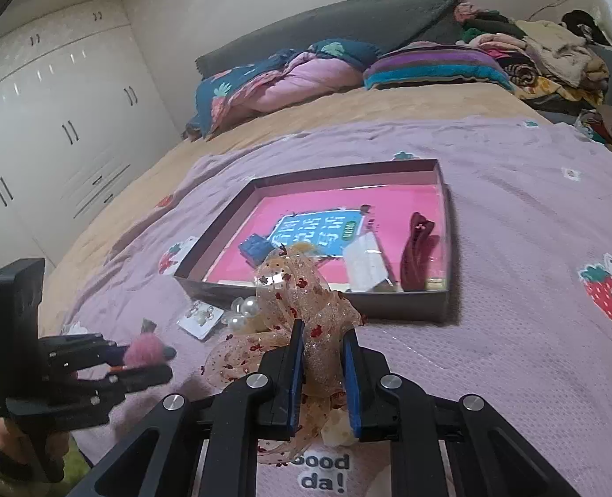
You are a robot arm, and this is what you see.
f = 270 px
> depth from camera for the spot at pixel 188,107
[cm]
240.1 cm.
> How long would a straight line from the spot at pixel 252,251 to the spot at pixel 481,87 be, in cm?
101.3 cm.
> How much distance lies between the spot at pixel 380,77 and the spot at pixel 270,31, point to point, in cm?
134.2 cm.
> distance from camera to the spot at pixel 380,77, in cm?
94.7 cm.
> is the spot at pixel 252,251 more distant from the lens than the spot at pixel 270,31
No.
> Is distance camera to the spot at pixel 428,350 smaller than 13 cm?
No.
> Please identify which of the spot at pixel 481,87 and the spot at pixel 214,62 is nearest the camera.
The spot at pixel 481,87.
